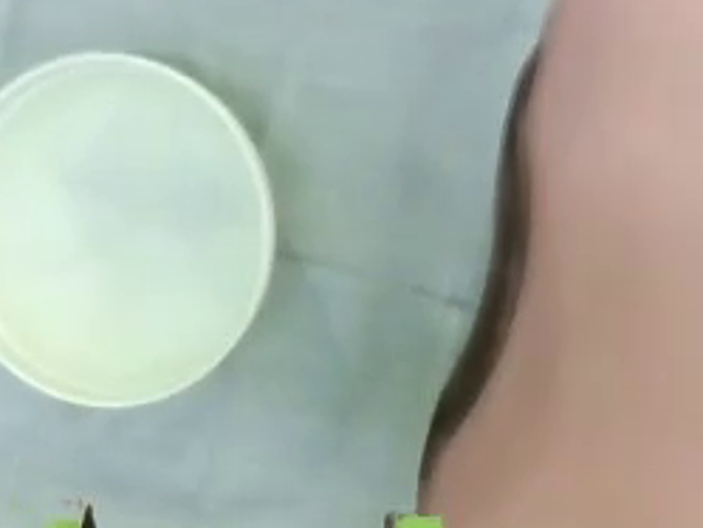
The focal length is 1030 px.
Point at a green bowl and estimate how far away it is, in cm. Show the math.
Position in the image: (108, 227)
Endpoints: (108, 55), (108, 408)
Span in the image = 408 - 55 = 353 px
Actual span ≈ 11.4 cm
Depth = focal length · actual span / span in the image = 1030 · 11.4 / 353 = 33.3 cm
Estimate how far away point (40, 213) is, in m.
0.338
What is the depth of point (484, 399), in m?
0.353
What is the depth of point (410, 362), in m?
0.348
